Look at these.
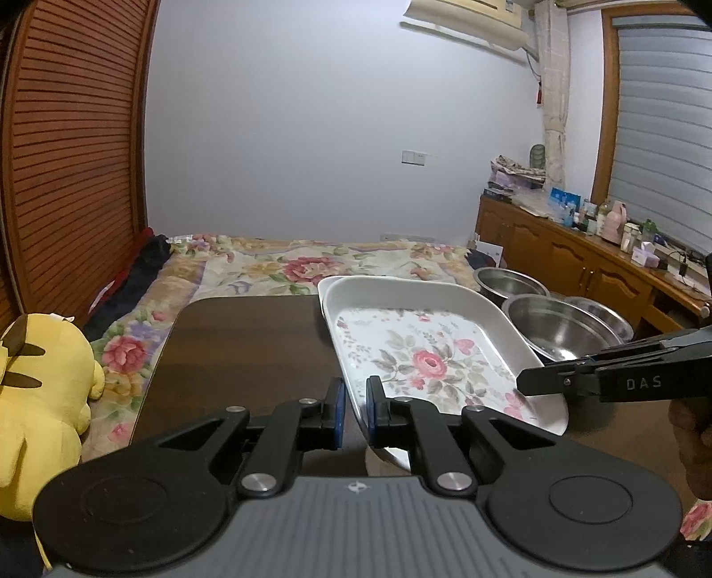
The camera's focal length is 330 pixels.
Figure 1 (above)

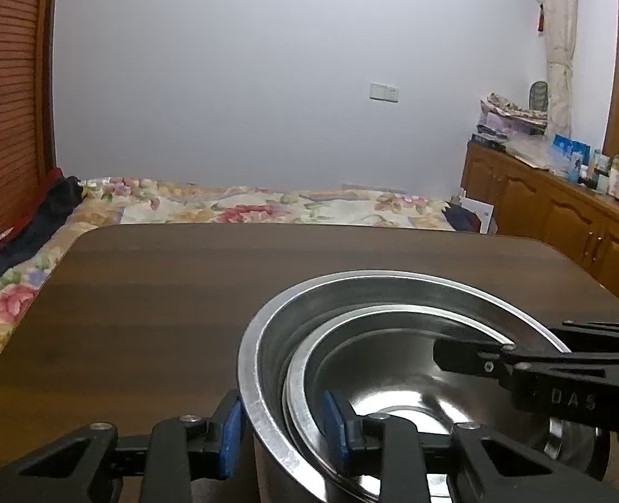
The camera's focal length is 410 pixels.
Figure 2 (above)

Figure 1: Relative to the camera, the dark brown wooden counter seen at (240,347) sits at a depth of 34 centimeters.
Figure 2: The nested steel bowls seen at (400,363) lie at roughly 22 centimeters from the camera.
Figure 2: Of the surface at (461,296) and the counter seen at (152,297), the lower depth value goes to the surface at (461,296).
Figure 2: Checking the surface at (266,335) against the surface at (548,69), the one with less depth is the surface at (266,335).
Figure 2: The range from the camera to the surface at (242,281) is 36 centimeters.
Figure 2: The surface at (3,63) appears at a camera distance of 76 centimeters.
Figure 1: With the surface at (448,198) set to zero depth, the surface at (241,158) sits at -41 centimeters.
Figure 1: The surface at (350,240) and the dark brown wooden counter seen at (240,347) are 191 centimeters apart.
